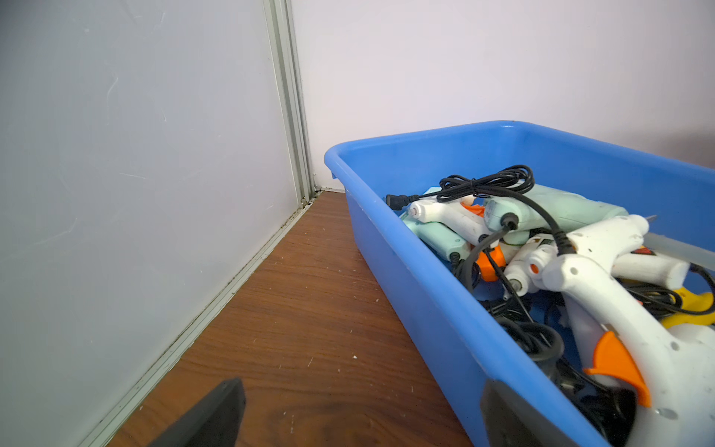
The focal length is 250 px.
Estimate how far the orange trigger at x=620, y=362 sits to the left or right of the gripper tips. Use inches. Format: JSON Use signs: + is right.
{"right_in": 6.4}
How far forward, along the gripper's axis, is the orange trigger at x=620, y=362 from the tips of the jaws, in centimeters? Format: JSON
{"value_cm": 4.3}
